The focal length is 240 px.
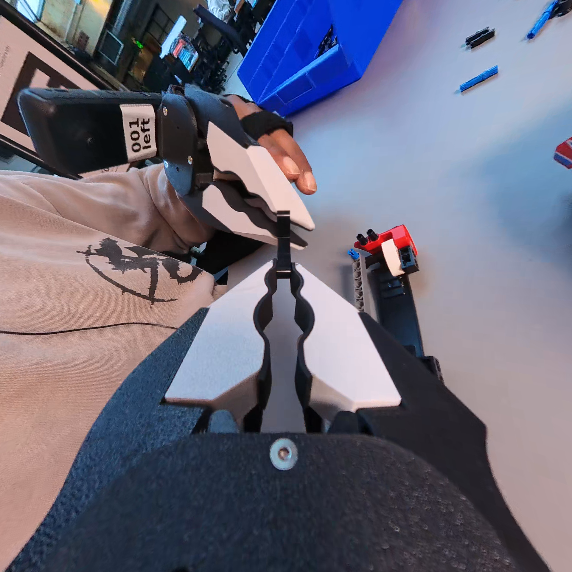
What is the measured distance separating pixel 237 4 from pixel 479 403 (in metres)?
2.992

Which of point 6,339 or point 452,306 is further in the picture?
point 6,339

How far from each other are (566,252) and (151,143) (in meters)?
0.284

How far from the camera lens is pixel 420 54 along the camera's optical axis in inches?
10.16

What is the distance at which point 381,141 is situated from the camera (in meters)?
0.246

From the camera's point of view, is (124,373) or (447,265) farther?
(124,373)

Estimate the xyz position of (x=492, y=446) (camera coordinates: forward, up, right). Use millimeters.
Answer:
(111, -74, 95)

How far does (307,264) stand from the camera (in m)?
0.248

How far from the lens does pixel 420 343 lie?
0.145 metres

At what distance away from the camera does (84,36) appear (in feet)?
14.381

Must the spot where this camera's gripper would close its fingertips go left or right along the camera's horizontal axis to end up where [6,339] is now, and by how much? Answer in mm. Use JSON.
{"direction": "left", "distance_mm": 217}

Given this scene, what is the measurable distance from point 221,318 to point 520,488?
0.143 meters

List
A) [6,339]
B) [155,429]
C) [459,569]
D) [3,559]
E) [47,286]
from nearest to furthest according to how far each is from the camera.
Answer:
[459,569], [155,429], [3,559], [6,339], [47,286]

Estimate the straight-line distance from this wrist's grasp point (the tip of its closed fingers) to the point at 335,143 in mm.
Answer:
233

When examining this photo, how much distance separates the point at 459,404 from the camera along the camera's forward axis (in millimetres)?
63

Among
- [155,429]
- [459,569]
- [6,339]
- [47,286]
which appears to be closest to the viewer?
[459,569]

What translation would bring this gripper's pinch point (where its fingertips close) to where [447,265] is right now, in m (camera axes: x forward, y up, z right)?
(0.002, -0.001, 0.104)

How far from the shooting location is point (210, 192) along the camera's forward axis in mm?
191

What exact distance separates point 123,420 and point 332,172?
0.965 ft

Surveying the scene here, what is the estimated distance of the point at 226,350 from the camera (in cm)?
7.7

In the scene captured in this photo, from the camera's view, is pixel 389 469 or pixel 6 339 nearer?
pixel 389 469

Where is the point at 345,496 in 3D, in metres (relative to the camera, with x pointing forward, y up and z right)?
(0.044, -0.038, 0.011)

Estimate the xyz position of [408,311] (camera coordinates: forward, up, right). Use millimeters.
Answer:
(157, -16, 80)

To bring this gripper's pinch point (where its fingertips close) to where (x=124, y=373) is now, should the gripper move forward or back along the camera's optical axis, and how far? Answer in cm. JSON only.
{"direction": "forward", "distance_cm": 5.9}

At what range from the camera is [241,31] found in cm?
226.3

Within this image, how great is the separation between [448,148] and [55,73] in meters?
0.763

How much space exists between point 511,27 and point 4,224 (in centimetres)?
49.3
